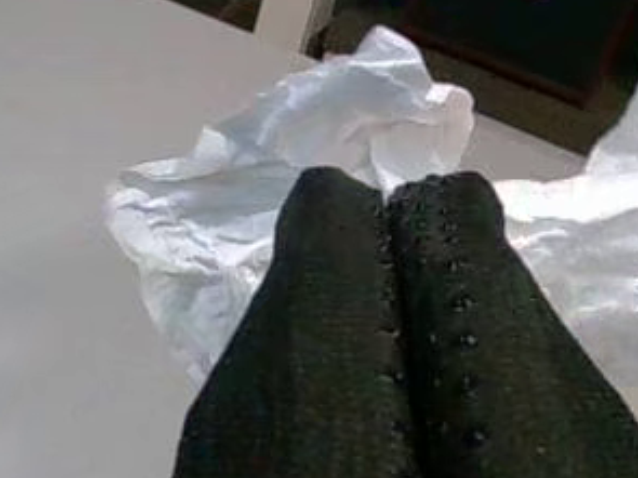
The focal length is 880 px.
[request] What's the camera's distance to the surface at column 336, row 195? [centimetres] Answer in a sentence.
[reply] The surface at column 336, row 195 appears at a camera distance of 9.0 cm.
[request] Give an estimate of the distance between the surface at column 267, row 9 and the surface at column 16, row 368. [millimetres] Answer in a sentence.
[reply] The distance separating the surface at column 267, row 9 and the surface at column 16, row 368 is roughly 806 mm.
